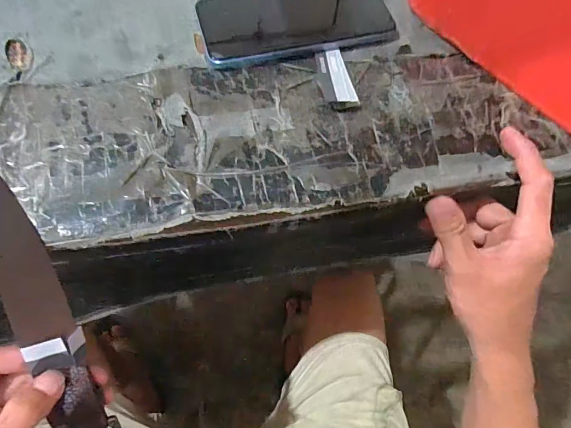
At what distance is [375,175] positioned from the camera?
0.948 feet

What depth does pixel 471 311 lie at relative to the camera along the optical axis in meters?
0.30

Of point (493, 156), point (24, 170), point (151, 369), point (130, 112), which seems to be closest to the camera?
point (24, 170)

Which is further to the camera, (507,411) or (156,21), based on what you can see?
(156,21)

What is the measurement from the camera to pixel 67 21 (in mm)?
303

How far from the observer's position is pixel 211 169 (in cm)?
27.1

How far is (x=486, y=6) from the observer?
33.0cm

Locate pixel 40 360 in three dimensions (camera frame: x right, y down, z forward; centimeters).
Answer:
(-15.5, 9.2, 20.8)

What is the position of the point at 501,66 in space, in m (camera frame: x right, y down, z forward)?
(0.170, -0.116, 0.338)

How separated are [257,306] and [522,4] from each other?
2.491 ft

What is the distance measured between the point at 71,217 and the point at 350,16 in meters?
0.29

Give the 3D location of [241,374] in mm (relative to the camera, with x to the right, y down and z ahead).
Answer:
(-111, 395, 869)

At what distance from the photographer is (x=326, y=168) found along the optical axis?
0.934ft

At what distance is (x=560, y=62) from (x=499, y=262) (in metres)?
0.15

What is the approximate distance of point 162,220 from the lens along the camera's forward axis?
0.25 meters

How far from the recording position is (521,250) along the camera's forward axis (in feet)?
0.97

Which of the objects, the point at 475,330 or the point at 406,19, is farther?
the point at 406,19

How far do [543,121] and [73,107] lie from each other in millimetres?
368

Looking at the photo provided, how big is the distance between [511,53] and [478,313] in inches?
8.05

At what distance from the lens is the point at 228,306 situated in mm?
903

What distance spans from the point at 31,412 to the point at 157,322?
2.223 ft

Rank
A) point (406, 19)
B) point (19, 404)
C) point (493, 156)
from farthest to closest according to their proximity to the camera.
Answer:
point (406, 19), point (493, 156), point (19, 404)

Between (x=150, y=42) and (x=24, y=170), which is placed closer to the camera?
(x=24, y=170)
